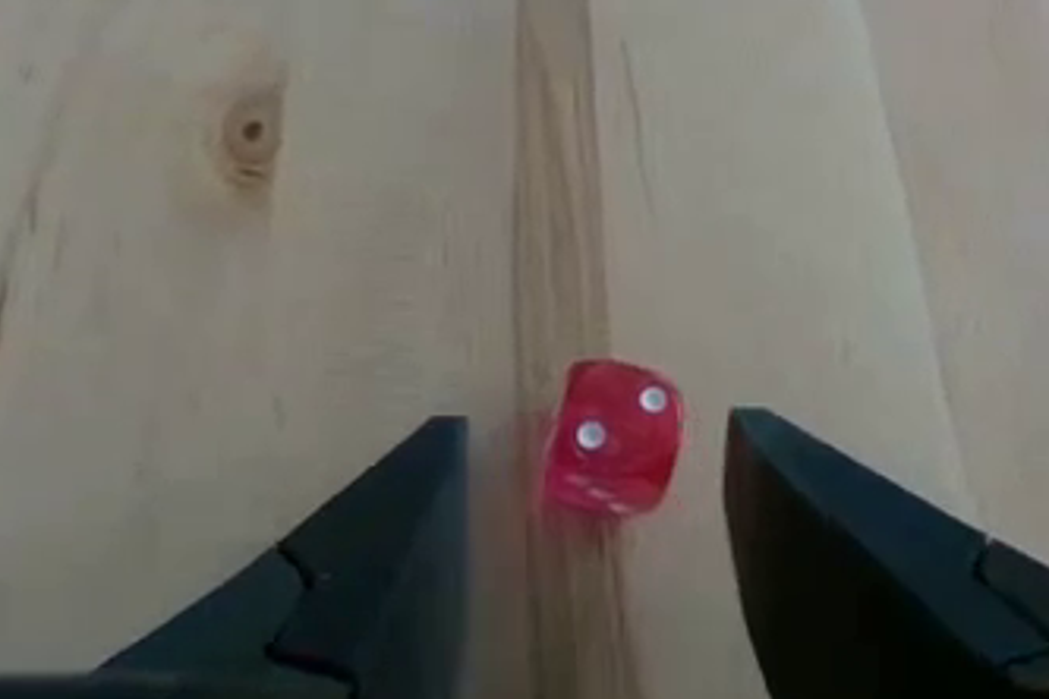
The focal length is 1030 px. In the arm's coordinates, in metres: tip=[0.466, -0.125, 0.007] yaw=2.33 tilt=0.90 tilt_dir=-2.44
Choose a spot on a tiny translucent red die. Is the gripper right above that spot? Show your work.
Tiny translucent red die: at (609, 439)
Going straight down, the gripper lands at: (614, 480)
Offset right in the image: about 0.000 m
Offset up in the image: about 0.004 m
Image right, in the arm's axes = (cos(yaw), sin(yaw)) = (cos(2.33), sin(2.33)) = (-0.688, 0.725)
Image up, in the arm's axes = (-sin(yaw), cos(yaw)) = (-0.725, -0.688)
Move = offset right * image right + offset up * image up = 0.000 * (-0.688, 0.725) + 0.004 * (-0.725, -0.688) = (-0.003, -0.003) m
New position = tip + move = (0.466, -0.125) + (-0.003, -0.003) = (0.463, -0.128) m
Distance to move = sqrt((-0.003)^2 + (-0.003)^2) = 0.004 m
Lined up (within 0.02 m)? 0.004 < 0.02, so yes
